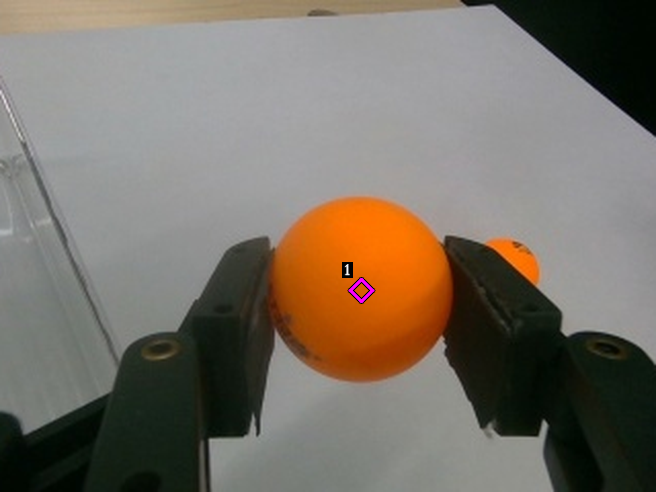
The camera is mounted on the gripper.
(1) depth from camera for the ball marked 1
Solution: 71 millimetres
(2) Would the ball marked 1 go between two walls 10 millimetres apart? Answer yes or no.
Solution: No
